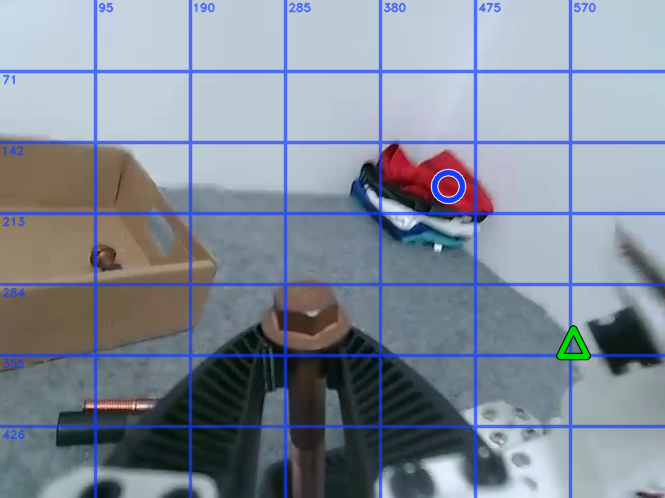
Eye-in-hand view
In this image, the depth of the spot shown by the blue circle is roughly 754mm.
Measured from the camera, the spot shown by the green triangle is 649mm away.
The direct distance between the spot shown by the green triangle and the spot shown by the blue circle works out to 291mm.
